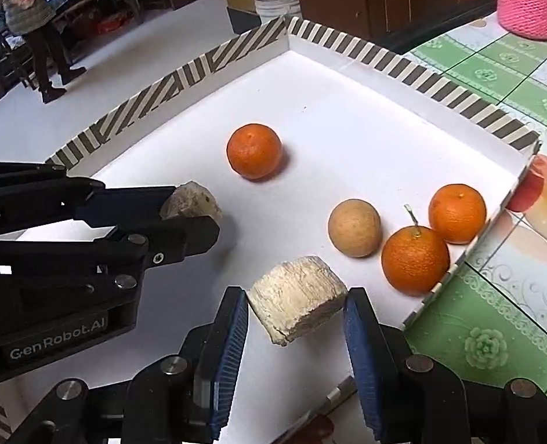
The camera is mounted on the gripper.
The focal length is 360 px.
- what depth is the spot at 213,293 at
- Depth: 176 mm.
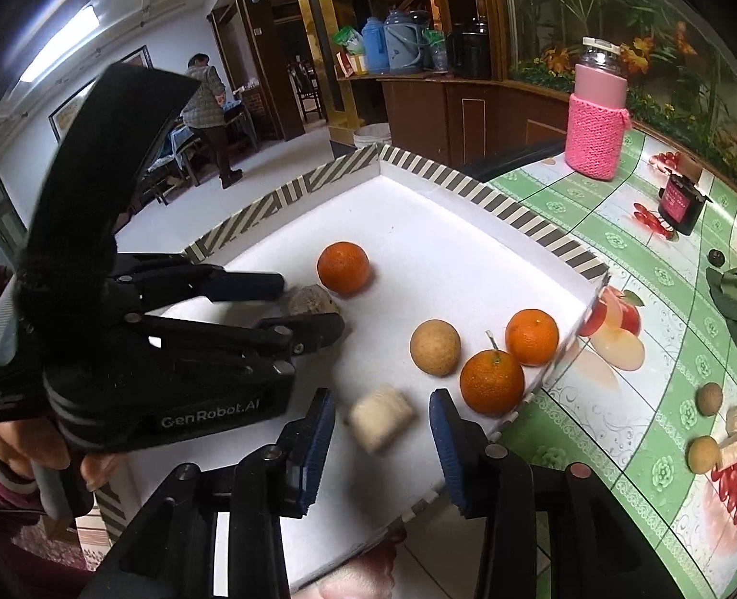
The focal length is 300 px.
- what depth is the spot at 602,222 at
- Depth: 212 mm.
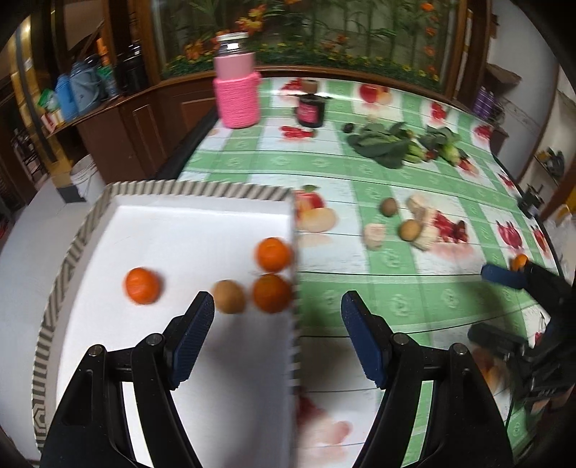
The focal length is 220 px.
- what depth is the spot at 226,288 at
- Depth: 160 mm.
